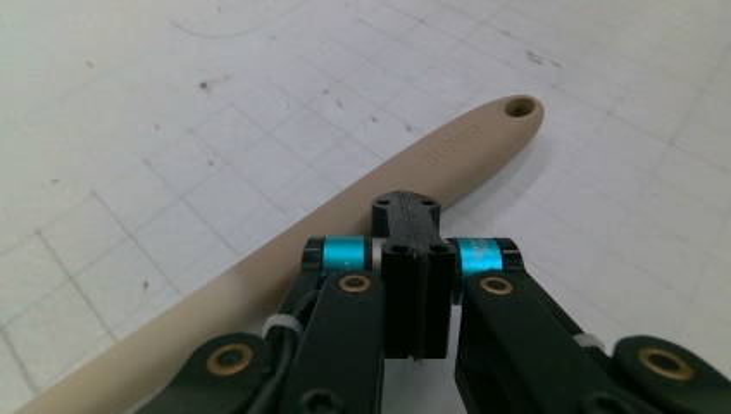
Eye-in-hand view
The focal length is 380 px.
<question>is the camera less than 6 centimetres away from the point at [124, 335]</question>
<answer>Nope</answer>
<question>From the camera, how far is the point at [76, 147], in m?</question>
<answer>Roughly 0.142 metres.</answer>
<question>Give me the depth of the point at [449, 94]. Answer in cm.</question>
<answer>Close to 15.6 centimetres.</answer>
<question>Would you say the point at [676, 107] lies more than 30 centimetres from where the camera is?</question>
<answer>Nope</answer>
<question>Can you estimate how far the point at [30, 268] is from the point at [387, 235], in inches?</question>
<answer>About 4.5 inches, straight-line.</answer>
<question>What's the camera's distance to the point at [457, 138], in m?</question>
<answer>The depth is 0.119 metres.</answer>
